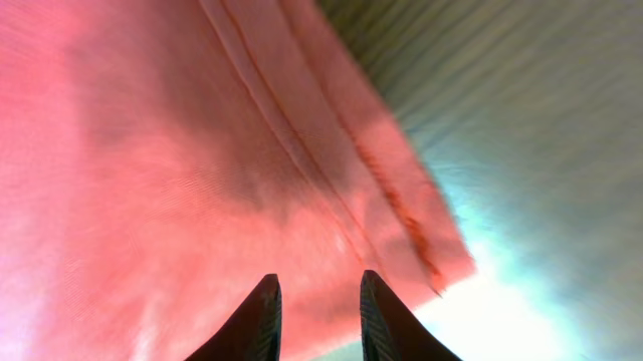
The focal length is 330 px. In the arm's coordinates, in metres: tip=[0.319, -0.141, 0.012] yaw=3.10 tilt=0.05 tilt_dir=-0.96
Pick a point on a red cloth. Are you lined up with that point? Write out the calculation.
Red cloth: pixel (211, 166)
Where the gripper would land: (320, 251)
Gap right in the image ≈ -0.035 m
Gap up in the image ≈ 0.033 m
Image right, in the arm's axes = (cos(yaw), sin(yaw)) = (cos(3.10), sin(3.10)) = (-0.999, 0.042)
Image up, in the arm's axes = (-sin(yaw), cos(yaw)) = (-0.042, -0.999)
Move = gap right × image right + gap up × image up = -0.035 × (-0.999, 0.042) + 0.033 × (-0.042, -0.999) = (0.034, -0.034) m
New position = tip + move = (0.319, -0.141) + (0.034, -0.034) = (0.353, -0.175) m
Distance to move = √(0.034² + (-0.034)²) = 0.048 m
Lined up (within 0.02 m)? 0.048 ≥ 0.02, so no
